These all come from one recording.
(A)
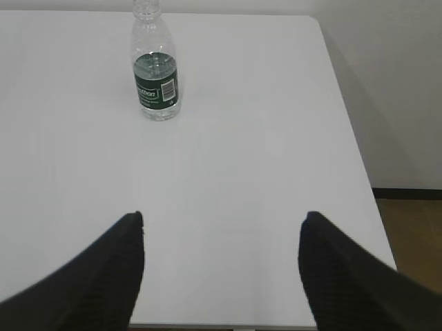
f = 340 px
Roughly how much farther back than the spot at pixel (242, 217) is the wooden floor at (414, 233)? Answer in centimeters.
84.1 centimetres

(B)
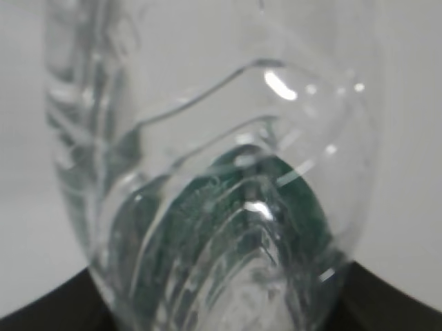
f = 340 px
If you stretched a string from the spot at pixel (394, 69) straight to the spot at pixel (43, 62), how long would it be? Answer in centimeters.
37.2 centimetres

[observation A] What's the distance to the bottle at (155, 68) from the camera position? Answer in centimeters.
44.0 centimetres

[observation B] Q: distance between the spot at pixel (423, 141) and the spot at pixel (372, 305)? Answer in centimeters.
40.3 centimetres

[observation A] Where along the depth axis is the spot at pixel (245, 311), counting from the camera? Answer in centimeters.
34.0 centimetres

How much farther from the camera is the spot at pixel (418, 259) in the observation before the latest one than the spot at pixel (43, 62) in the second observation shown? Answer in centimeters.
91.0 centimetres

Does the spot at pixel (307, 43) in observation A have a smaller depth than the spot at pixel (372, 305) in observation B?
No

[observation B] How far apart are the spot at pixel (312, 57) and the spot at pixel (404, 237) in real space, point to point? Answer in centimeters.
24.1 centimetres

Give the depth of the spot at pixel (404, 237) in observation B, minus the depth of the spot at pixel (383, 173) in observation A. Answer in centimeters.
-78.7 centimetres

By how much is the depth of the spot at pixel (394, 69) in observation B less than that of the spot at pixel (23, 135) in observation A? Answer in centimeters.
7.6 centimetres

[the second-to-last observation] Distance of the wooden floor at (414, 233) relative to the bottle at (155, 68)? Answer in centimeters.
120.1 centimetres

